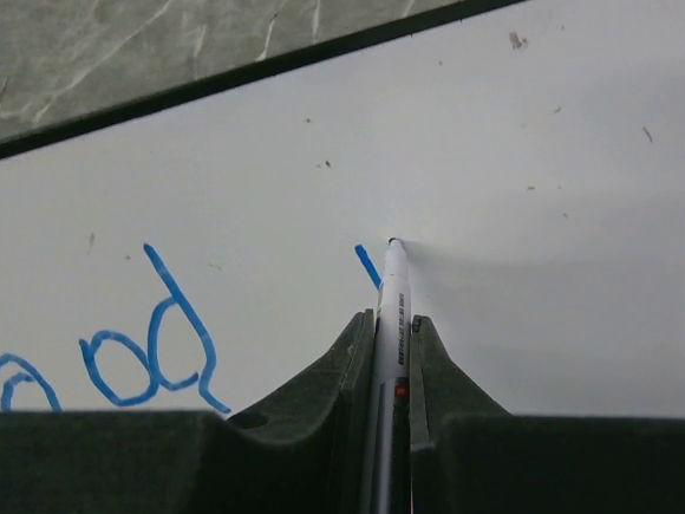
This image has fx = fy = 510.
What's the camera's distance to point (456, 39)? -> 18.1 centimetres
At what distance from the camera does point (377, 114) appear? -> 18.9 centimetres
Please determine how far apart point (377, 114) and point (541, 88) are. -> 6.2 centimetres
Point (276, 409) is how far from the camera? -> 8.1 centimetres
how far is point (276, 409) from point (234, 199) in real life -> 12.8 centimetres
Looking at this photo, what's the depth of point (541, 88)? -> 18.4 centimetres
